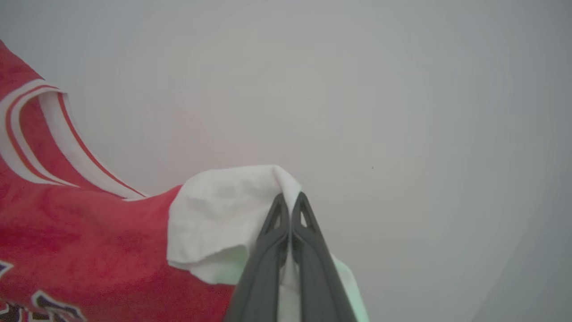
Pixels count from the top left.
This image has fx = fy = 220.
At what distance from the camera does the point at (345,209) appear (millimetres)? 391mm
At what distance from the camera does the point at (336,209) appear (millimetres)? 391mm
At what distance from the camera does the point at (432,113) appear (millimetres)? 340mm
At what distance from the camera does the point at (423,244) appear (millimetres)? 383mm
